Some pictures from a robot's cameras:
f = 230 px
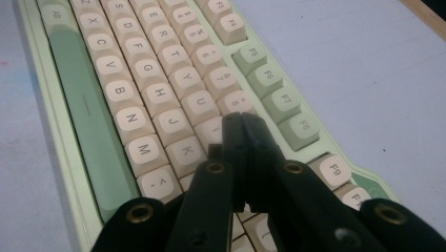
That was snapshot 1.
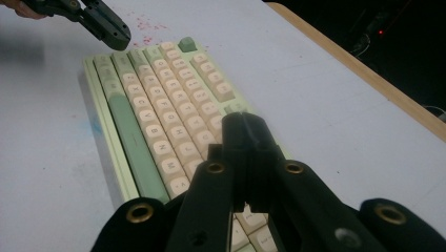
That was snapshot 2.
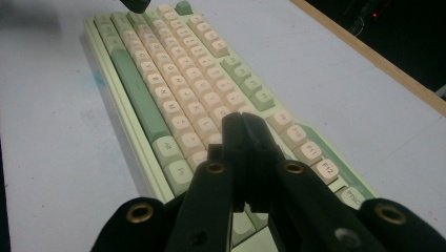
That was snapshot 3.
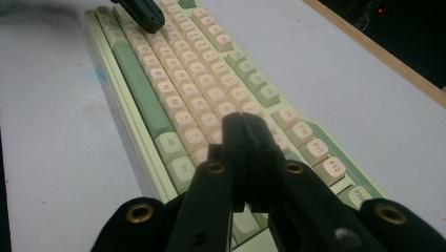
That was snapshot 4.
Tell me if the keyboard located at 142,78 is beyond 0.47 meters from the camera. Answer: no
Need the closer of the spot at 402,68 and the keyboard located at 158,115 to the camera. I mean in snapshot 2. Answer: keyboard located at 158,115
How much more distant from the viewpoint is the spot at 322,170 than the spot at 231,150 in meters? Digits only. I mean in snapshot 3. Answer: 0.093
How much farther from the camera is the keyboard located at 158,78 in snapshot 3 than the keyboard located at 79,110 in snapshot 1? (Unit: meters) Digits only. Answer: 0.097
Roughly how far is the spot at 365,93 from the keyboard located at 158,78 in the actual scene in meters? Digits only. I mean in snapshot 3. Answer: 0.289
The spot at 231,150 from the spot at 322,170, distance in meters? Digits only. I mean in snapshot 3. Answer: 0.122
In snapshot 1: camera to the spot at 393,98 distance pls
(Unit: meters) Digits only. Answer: 0.213
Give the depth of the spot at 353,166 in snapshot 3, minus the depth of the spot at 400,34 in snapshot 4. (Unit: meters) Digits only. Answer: -1.295
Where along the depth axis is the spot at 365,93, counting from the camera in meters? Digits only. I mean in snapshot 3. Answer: 0.327
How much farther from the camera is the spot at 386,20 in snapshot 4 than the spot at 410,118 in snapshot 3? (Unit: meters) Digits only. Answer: 1.305
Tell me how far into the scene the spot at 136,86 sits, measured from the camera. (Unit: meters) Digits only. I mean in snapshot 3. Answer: 0.206
